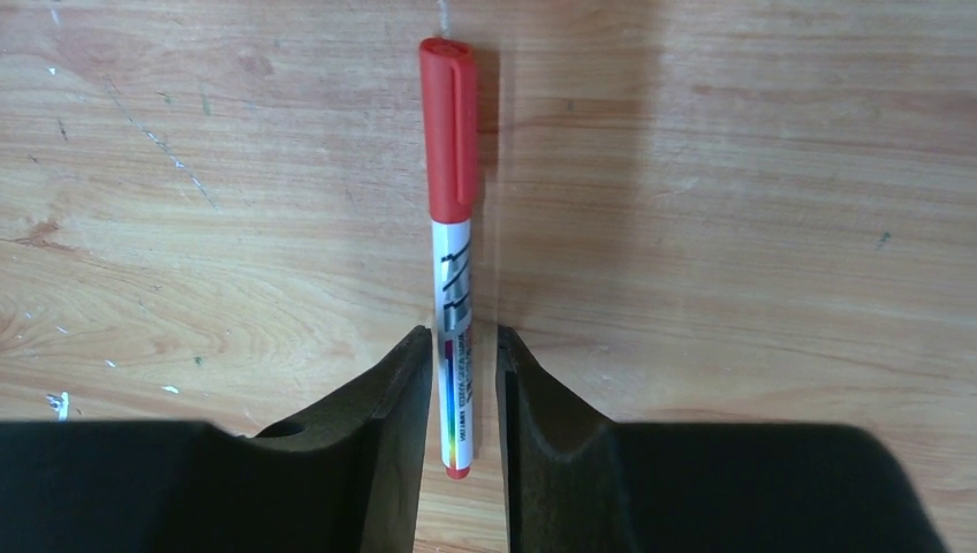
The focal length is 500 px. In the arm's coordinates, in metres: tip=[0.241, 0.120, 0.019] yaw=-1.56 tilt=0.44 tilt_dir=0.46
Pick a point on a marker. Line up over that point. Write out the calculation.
Marker: at (446, 54)
Spot straight below the gripper: (464, 338)
Offset right in the picture ≈ -0.001 m
Offset up in the picture ≈ 0.079 m
Picture right, in the arm's axes = (cos(yaw), sin(yaw)) = (cos(-1.56), sin(-1.56)) = (0.011, -1.000)
Picture up, in the arm's axes = (-sin(yaw), cos(yaw)) = (1.000, 0.011)
Move = offset right · picture right + offset up · picture up = -0.001 · (0.011, -1.000) + 0.079 · (1.000, 0.011) = (0.079, 0.002) m
Target = tip + move = (0.241, 0.120) + (0.079, 0.002) = (0.320, 0.122) m
Distance to move = √(0.079² + 0.002²) = 0.079 m
Lined up to begin with (within 0.02 m)? 0.079 ≥ 0.02, so no
